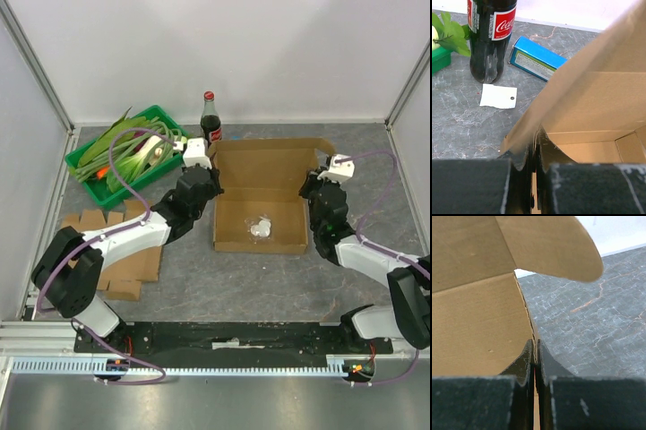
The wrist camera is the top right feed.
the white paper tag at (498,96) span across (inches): 3
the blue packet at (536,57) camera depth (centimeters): 35
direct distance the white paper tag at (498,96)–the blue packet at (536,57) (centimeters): 11
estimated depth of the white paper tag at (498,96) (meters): 0.34
